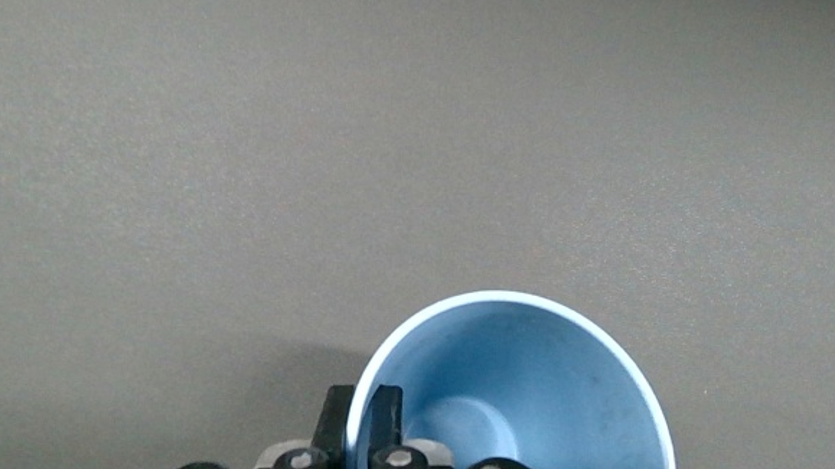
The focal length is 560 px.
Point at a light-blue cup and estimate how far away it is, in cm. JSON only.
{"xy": [504, 374], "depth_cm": 18.9}
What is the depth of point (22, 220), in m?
0.238
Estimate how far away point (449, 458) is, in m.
0.128
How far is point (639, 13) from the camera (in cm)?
27.5
